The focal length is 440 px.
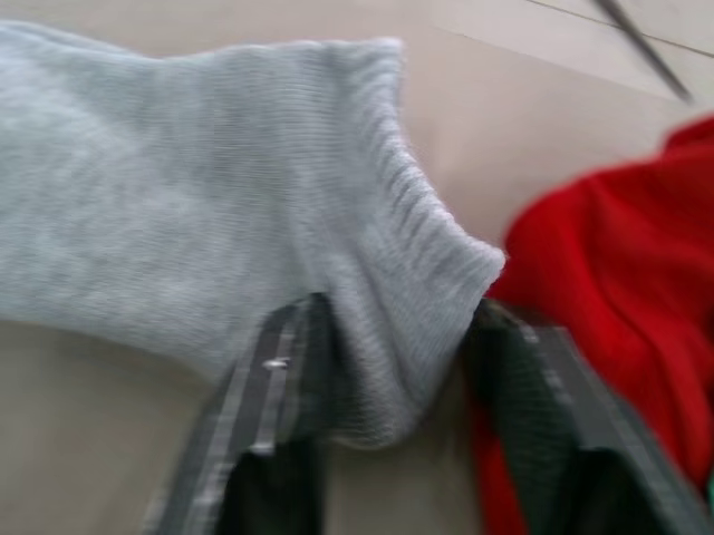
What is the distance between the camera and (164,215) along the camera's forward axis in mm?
99

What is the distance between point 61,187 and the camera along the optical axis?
97mm

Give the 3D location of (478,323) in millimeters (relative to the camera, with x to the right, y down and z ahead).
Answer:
(22, 11, 80)

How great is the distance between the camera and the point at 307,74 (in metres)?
0.10

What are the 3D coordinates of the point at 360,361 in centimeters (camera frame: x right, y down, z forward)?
(0.1, 1.9, 8.4)

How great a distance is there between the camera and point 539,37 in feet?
0.52

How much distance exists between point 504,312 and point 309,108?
0.06m

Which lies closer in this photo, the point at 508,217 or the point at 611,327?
the point at 611,327

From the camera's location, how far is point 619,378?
0.270 feet

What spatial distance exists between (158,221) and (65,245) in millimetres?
20

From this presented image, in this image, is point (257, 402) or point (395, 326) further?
point (395, 326)

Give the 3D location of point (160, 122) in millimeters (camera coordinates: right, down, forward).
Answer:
(-49, -36, 108)

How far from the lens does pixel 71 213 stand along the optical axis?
96mm

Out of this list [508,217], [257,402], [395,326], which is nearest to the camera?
[257,402]

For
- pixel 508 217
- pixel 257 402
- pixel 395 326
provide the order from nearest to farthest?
pixel 257 402
pixel 395 326
pixel 508 217

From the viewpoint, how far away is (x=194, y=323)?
9.2 centimetres

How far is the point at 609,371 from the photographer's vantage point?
8.2 centimetres

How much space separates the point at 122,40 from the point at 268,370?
12.1cm

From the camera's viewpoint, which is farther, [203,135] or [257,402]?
[203,135]

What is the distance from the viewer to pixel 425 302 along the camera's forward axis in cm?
8.3

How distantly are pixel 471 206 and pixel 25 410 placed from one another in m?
0.11

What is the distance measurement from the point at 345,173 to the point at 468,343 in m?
0.04

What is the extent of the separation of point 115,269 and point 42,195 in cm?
2.5
